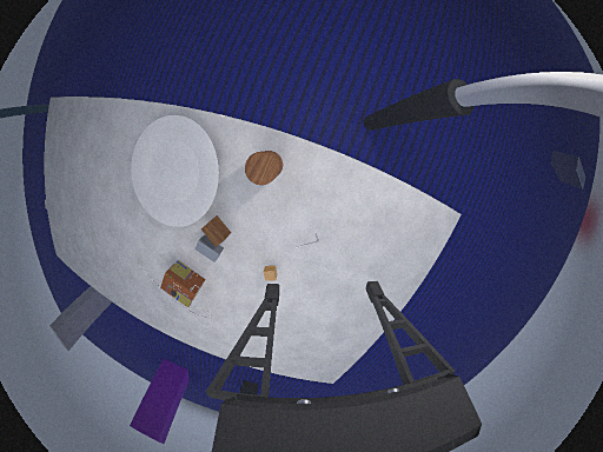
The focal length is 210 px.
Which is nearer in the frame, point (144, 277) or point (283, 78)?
point (144, 277)

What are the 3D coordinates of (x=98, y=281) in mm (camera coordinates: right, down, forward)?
(-891, 245, 595)

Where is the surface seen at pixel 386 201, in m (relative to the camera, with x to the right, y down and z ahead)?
(0.189, -0.053, 0.439)

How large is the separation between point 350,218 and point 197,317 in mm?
574

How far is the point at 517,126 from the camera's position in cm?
91.8

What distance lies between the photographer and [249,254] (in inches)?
19.63

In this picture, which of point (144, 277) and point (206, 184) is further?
point (144, 277)

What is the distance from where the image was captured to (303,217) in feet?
1.505

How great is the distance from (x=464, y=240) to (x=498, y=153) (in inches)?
29.50

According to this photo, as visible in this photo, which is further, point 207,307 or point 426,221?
point 207,307

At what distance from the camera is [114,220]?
48.1 cm

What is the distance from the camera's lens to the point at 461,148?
105.9 centimetres

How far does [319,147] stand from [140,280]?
27.55 inches

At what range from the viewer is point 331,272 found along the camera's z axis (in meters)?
0.509

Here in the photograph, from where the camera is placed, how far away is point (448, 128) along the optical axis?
3.350 ft

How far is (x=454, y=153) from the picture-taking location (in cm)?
107.6

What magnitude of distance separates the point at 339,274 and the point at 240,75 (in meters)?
1.179
